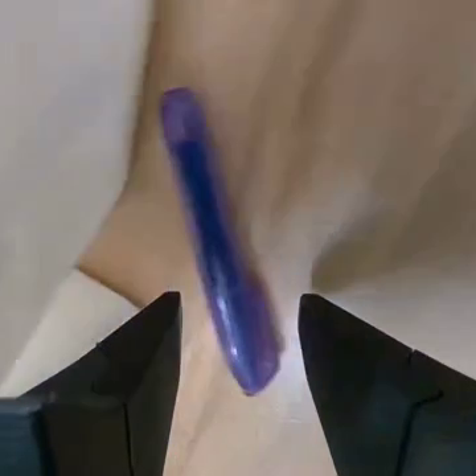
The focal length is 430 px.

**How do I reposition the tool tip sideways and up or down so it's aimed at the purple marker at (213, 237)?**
0.9 centimetres to the left and 1.8 centimetres up

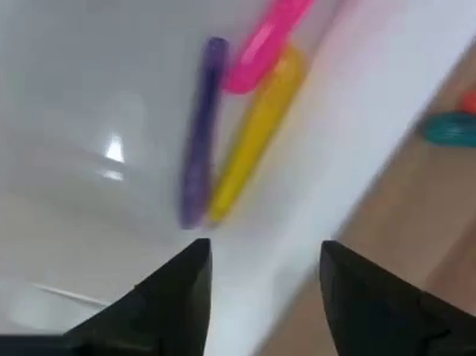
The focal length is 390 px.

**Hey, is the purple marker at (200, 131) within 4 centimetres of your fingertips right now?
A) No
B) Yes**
A

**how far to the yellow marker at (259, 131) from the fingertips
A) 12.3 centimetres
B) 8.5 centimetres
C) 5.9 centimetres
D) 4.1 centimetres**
B

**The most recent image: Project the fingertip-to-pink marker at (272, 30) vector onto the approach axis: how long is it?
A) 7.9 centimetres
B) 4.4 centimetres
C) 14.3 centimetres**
A

